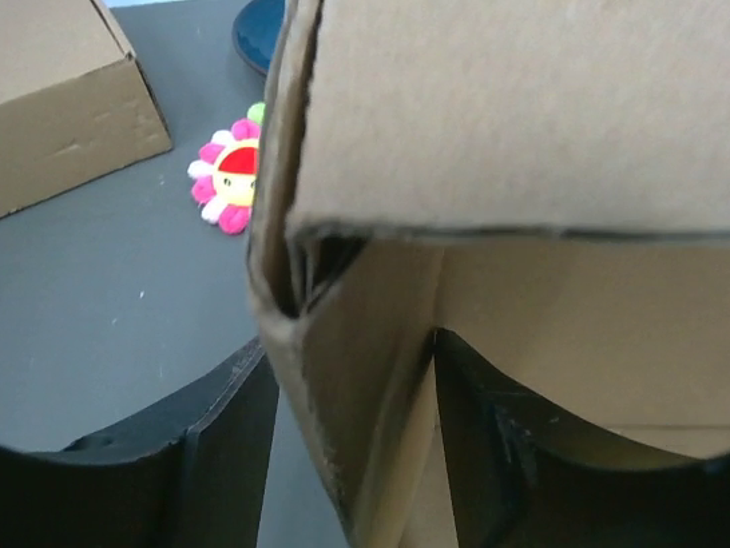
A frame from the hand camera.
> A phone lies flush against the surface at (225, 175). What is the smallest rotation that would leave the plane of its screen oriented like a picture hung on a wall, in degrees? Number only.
66
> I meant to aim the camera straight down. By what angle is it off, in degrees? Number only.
37
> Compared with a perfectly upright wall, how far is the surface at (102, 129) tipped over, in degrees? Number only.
4
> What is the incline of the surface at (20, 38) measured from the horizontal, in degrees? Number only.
0
